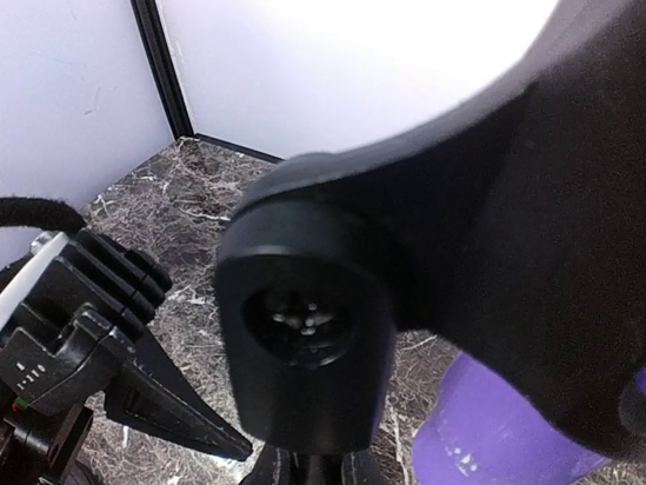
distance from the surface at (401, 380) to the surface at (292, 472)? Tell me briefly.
Somewhere around 26.3 centimeters.
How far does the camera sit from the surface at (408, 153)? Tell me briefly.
4.1 centimeters or so.
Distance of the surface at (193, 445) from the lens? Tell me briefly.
Around 16.3 centimeters.
